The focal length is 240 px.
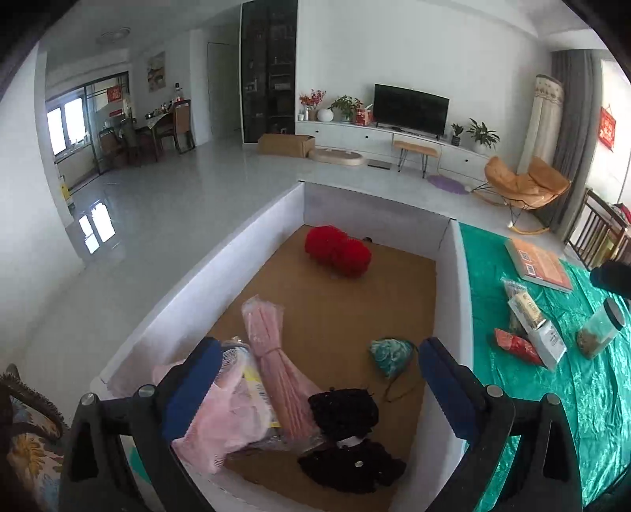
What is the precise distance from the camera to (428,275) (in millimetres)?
390

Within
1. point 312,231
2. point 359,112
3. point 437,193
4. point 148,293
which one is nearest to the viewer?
point 312,231

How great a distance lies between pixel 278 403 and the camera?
0.207 m

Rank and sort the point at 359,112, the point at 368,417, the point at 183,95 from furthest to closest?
the point at 183,95
the point at 359,112
the point at 368,417

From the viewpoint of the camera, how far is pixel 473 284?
0.381m

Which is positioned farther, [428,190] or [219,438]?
[428,190]

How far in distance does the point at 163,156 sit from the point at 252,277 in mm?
4110

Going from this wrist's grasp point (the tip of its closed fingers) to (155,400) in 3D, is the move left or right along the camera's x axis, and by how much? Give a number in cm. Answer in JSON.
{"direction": "left", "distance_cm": 5.4}

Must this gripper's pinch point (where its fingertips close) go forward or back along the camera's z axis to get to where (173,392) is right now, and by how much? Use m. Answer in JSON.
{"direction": "back", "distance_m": 0.066}

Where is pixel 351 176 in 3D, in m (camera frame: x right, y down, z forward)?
(0.311, -0.898, 2.181)

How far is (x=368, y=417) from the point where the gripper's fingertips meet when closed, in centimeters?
12.9

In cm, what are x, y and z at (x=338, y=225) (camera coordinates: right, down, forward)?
(3.9, -8.9, 47.2)

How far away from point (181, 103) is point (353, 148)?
2.824 meters

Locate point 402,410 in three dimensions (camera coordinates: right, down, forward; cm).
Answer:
(9.2, 15.4, 22.5)

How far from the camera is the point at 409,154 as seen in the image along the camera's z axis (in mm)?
2351

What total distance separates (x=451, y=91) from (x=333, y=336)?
116.91 inches

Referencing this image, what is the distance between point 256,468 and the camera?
174 millimetres

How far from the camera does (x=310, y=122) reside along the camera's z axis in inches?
99.77

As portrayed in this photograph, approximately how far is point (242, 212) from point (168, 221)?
0.631 m

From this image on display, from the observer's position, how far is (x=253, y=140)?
2927 mm

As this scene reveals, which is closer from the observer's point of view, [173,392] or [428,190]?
[173,392]

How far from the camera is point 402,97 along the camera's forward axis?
2.099 m

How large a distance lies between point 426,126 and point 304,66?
1.596m

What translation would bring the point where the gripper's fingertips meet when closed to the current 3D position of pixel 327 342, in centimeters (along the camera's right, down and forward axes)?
(1.0, 5.4, 15.9)

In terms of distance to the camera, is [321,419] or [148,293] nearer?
[321,419]

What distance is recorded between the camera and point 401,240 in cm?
43.8

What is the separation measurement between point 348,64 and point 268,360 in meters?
3.089
